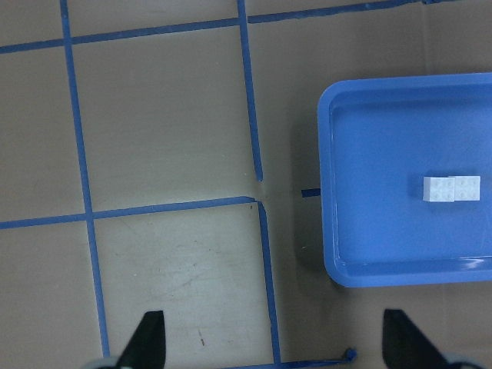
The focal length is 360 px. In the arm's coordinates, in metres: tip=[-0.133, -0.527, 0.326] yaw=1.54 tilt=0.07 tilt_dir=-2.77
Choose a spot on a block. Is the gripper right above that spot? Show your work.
Block: at (438, 187)
Where the gripper would land: (263, 216)
Error right in the picture ≈ 0.228 m
Error up in the picture ≈ 0.038 m
Picture right, in the arm's axes = (cos(yaw), sin(yaw)) = (cos(1.54), sin(1.54)) = (0.031, 1.000)
Picture up, in the arm's axes = (-sin(yaw), cos(yaw)) = (-1.000, 0.031)
Move = error right × picture right + error up × picture up = 0.228 × (0.031, 1.000) + 0.038 × (-1.000, 0.031) = (-0.031, 0.229) m
Goal = tip + move = (-0.133, -0.527) + (-0.031, 0.229) = (-0.164, -0.298) m
Distance to move = √((-0.031)² + 0.229²) = 0.231 m
Lined up (within 0.02 m)? 0.231 ≥ 0.02, so no
